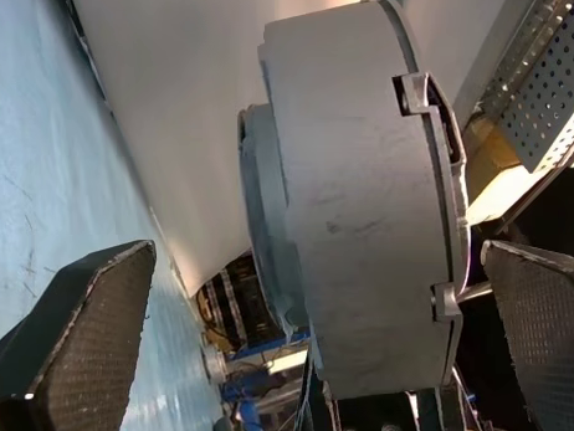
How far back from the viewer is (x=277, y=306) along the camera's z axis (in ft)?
0.350

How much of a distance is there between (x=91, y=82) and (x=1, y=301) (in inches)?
17.27

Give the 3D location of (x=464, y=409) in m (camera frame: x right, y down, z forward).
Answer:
(0.049, 0.054, 0.137)

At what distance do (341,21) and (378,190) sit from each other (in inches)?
1.46

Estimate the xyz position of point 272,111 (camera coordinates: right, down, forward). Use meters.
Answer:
(-0.003, -0.020, 0.095)

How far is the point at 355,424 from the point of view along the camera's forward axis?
17.3cm

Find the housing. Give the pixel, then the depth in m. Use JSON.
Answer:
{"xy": [359, 190], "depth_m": 0.088}

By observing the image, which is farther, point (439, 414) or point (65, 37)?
point (65, 37)

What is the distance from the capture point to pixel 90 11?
0.543m

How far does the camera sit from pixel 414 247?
0.297ft

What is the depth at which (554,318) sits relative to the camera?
81 mm

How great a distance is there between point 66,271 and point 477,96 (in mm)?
664

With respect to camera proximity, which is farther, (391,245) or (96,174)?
(96,174)

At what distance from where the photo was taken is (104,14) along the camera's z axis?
55.1 centimetres

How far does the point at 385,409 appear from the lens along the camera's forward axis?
0.173 m

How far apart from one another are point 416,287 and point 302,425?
0.223 ft

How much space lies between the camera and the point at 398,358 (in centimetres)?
10.2

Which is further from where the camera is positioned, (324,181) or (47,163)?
(47,163)
